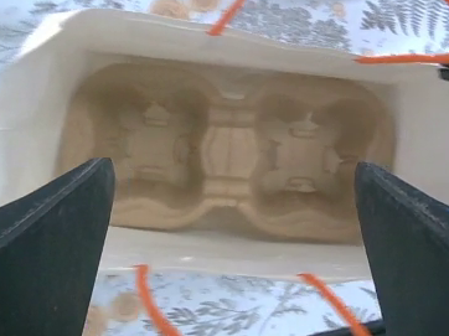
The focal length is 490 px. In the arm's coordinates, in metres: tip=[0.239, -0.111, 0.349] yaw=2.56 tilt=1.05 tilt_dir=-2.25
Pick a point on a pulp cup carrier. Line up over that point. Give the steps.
Pulp cup carrier: pixel (229, 145)
Spot straight below the gripper: (175, 185)
Error right in the picture ≈ 0.027 m
Error up in the picture ≈ 0.025 m
Picture right, in the arm's axes = (cos(yaw), sin(yaw)) = (cos(2.56), sin(2.56)) = (-0.836, 0.549)
Picture up, in the arm's axes = (-sin(yaw), cos(yaw)) = (-0.549, -0.836)
Move = error right · picture right + error up · picture up = 0.027 · (-0.836, 0.549) + 0.025 · (-0.549, -0.836) = (-0.036, -0.006) m
New position = tip + move = (0.239, -0.111) + (-0.036, -0.006) = (0.203, -0.117) m
Length of the move = √((-0.036)² + (-0.006)²) = 0.036 m
Lined up before moving (within 0.02 m)? 0.036 ≥ 0.02, so no
